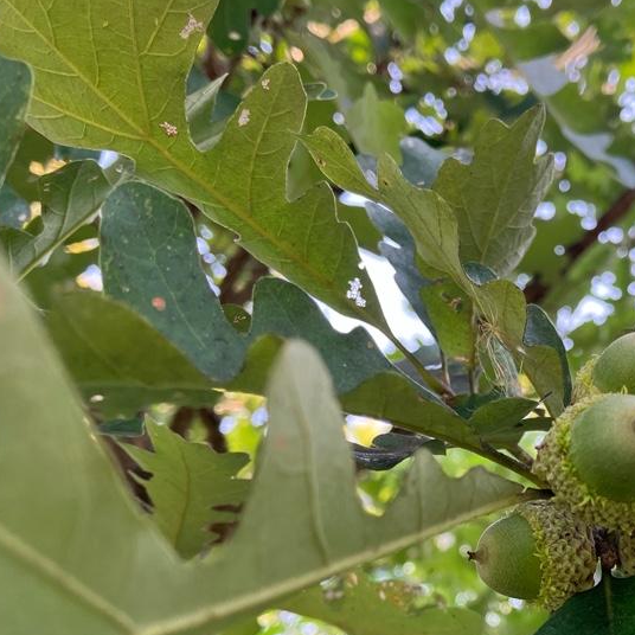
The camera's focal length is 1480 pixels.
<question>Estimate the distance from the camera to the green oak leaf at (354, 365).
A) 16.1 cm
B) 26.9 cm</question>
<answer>B</answer>
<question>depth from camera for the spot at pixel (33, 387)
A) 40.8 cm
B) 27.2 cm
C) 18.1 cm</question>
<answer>C</answer>
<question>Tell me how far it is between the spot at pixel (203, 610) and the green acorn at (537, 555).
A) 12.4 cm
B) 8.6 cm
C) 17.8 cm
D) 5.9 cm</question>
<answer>B</answer>
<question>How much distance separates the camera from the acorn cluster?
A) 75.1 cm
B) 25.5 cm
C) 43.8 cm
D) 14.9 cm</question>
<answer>B</answer>
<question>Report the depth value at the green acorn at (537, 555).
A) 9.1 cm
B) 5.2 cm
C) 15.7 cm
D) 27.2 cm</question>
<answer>D</answer>
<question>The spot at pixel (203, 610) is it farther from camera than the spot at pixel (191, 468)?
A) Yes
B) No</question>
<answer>B</answer>
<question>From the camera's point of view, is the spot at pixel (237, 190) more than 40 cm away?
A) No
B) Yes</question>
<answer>A</answer>
